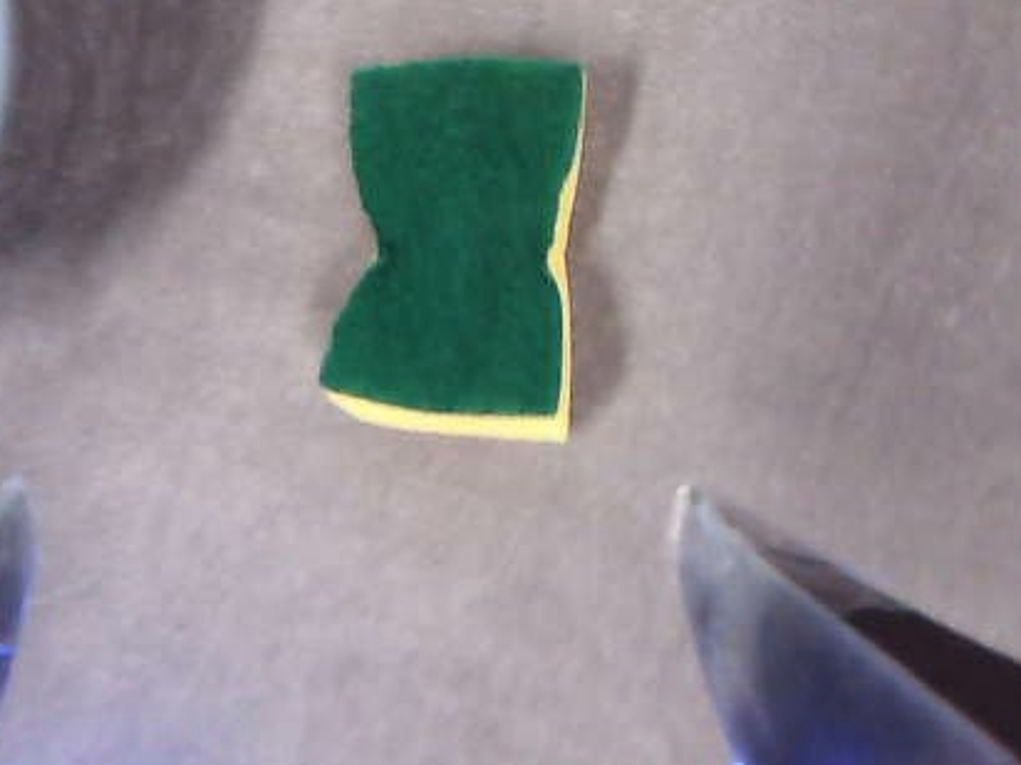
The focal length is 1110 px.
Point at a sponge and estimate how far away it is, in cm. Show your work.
Pixel: (452, 332)
Edge pixels: (443, 432), (461, 57)
Span in pixels = sqrt((461 - 443)**2 + (432 - 57)**2) = 375 px
Real span ~ 10.4 cm
Depth = focal length * real span / span in pixels = 1110 * 10.4 / 375 = 30.8 cm
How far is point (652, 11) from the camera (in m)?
0.331
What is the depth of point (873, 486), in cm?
28.4
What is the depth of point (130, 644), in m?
0.092
